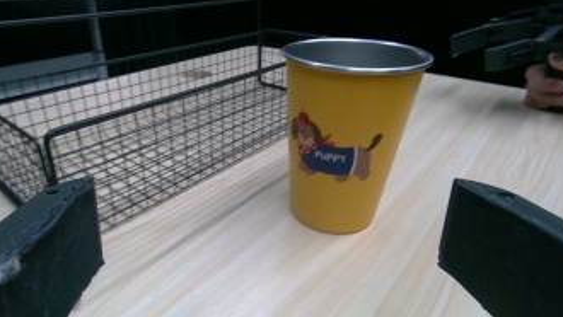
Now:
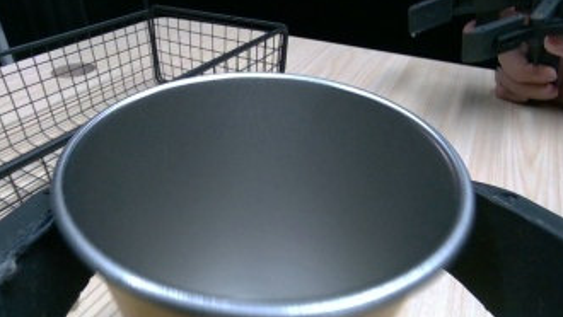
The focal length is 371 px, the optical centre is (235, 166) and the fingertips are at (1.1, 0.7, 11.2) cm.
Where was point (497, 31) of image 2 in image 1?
[509, 49]
